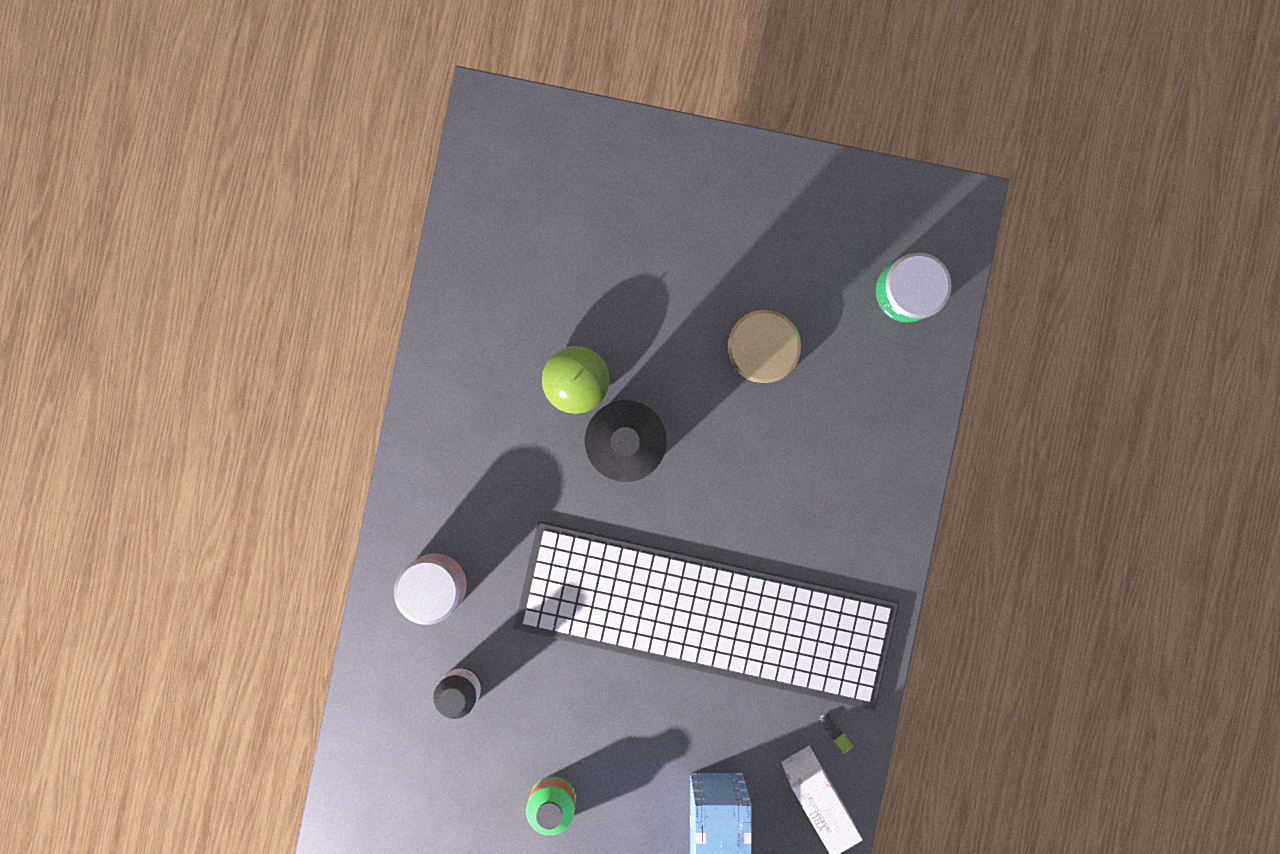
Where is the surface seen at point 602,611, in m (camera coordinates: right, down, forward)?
(-0.044, 0.216, 2.541)

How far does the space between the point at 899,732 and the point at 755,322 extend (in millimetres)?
1105

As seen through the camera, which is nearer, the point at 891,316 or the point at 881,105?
the point at 891,316

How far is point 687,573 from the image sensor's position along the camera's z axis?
2541mm

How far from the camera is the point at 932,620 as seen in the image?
340.8 centimetres

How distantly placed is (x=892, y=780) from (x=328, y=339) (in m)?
1.122

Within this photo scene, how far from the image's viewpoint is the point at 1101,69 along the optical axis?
340.5 centimetres

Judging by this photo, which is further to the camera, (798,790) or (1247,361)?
(1247,361)

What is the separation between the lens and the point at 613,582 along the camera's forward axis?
8.347 feet

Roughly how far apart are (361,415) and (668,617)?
1014 mm

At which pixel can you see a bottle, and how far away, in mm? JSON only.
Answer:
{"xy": [625, 441], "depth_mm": 2247}

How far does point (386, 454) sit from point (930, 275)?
66.6cm

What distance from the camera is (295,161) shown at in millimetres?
3405

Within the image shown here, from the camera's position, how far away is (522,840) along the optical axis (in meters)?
2.559

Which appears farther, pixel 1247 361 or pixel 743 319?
pixel 1247 361

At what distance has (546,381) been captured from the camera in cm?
250.1

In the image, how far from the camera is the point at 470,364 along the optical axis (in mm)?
2557

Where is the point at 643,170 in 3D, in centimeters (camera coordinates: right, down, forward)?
(0.4, -30.1, 255.6)
